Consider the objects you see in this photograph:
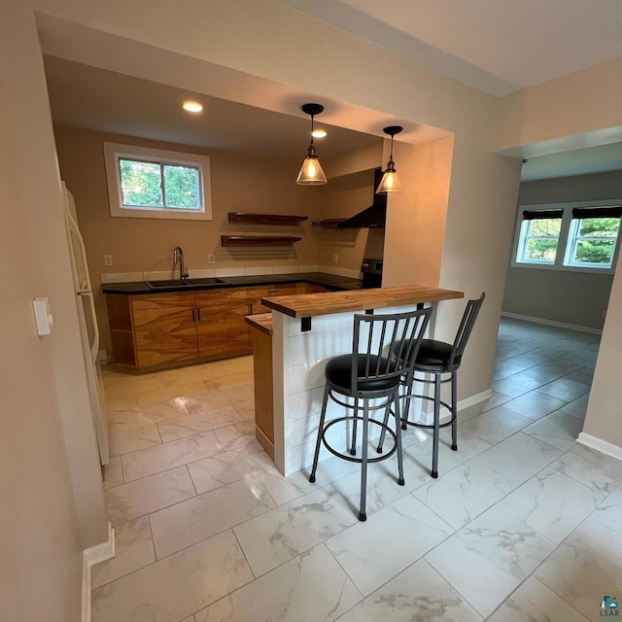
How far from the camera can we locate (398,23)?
1.58 meters

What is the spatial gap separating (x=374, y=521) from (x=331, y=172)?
371 cm

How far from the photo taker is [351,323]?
2.10m

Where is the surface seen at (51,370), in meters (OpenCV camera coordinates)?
(-0.99, 0.23, 1.25)

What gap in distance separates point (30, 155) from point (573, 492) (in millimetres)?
3148

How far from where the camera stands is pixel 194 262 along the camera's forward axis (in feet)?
13.4

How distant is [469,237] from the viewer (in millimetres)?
2494

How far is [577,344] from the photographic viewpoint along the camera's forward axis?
473 cm

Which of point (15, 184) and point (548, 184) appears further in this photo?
point (548, 184)

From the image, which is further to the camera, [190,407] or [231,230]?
[231,230]

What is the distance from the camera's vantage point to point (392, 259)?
108 inches

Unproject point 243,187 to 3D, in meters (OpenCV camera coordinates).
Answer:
(-0.87, -1.60, 4.22)

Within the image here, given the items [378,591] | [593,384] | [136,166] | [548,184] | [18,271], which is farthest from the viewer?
[548,184]

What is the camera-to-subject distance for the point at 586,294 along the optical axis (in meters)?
5.36

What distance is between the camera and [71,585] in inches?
44.7

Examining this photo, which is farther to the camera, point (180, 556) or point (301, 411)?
point (301, 411)

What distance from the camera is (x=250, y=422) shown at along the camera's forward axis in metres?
2.66

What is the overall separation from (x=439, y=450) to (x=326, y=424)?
2.83 feet

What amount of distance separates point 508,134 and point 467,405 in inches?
86.3

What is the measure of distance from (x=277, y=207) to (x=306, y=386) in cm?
318

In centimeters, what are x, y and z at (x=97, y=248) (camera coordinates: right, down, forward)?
(-229, -67, 351)

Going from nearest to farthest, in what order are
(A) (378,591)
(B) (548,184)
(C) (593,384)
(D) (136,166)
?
(A) (378,591) < (C) (593,384) < (D) (136,166) < (B) (548,184)

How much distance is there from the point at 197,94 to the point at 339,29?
1.21m
